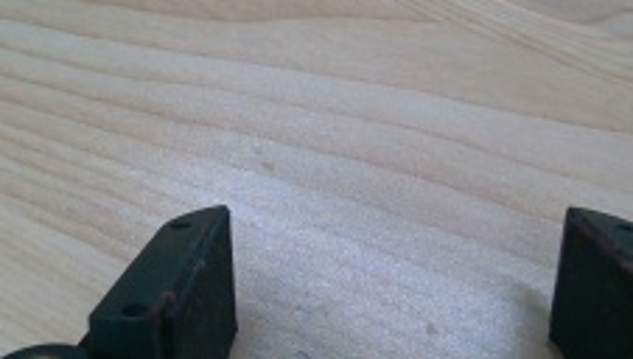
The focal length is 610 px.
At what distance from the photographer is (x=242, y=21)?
156 millimetres

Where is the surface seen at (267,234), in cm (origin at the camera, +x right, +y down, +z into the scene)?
(-1.0, 1.1, 12.4)

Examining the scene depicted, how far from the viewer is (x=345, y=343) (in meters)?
0.111

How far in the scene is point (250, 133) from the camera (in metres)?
0.137

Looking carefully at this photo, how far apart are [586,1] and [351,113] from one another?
70 millimetres

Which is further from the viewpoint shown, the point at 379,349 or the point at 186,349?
the point at 379,349

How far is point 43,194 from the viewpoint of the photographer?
130mm

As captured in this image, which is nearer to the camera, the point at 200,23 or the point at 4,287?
the point at 4,287

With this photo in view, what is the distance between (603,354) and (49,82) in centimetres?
13.0

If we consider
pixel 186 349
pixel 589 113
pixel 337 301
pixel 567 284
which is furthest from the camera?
pixel 589 113

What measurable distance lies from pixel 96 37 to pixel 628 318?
0.133 metres

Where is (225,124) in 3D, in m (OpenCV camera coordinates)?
(-0.020, -0.012, 0.139)

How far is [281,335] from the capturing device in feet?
0.368

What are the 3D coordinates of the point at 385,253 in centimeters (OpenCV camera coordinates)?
(1.4, 1.5, 12.0)

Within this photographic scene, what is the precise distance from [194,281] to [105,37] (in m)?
0.098

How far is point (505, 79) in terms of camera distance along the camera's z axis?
143 mm

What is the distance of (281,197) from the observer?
12.8 centimetres

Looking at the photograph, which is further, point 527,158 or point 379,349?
point 527,158

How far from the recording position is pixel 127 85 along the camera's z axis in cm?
14.5

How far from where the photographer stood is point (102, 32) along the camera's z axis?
155 mm

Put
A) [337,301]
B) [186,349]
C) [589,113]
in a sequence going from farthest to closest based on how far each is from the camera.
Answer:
[589,113], [337,301], [186,349]

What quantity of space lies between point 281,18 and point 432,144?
2.03 inches

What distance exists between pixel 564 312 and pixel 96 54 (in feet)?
0.391
